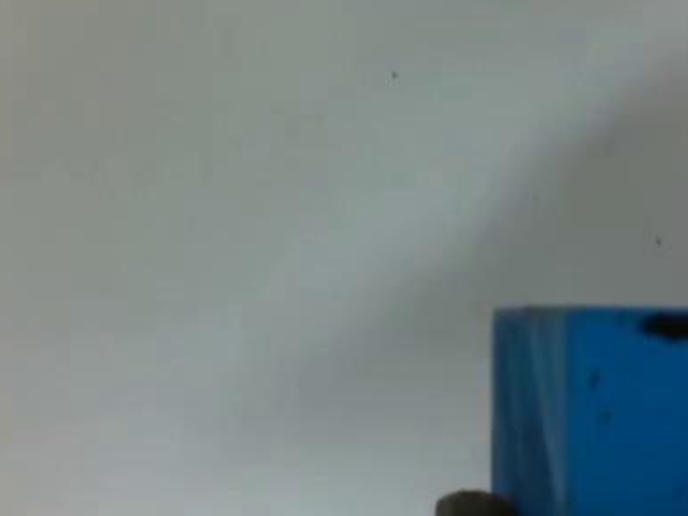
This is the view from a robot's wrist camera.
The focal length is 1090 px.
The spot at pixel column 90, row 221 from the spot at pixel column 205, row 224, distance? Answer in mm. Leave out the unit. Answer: 22
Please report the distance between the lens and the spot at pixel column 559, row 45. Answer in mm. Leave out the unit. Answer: 204
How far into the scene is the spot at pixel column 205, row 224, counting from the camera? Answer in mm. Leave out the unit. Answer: 207
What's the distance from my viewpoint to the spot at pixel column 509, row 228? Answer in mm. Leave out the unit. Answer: 204
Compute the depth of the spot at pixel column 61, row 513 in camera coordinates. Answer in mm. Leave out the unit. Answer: 207
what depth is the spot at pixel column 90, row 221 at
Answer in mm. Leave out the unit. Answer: 208
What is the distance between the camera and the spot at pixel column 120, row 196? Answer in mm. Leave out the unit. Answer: 207
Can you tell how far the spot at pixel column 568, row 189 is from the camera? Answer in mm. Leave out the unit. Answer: 204
